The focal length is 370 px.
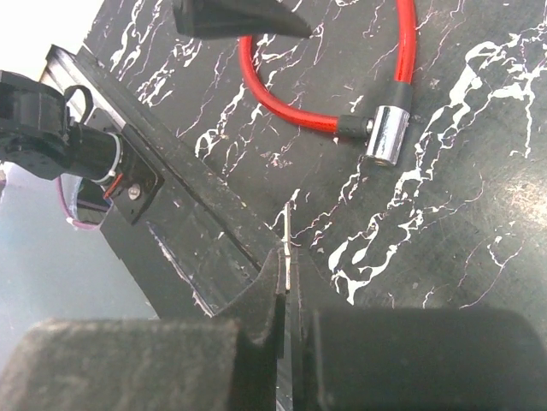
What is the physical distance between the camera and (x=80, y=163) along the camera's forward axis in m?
0.44

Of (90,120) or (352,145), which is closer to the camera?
(352,145)

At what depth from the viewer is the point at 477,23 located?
262 mm

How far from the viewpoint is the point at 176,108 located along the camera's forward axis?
0.45 meters

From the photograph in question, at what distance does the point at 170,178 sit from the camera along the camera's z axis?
1.408ft

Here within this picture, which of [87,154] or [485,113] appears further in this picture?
[87,154]

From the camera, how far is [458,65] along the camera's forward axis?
0.26m

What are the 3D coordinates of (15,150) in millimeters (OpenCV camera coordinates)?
(-249, -53, 371)

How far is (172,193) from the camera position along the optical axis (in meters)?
0.42

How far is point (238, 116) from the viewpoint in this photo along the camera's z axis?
38.3 cm

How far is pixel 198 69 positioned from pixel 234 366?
17.37 inches

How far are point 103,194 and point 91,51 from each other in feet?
0.86

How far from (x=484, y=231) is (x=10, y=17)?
0.73 m

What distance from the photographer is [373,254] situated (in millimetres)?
275

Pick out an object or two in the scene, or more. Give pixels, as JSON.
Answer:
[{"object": "key", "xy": [285, 245]}]

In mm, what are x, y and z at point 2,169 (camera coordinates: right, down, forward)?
(-489, -66, 694)

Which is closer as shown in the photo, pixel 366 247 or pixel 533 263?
pixel 533 263

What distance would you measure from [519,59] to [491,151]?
0.07 meters
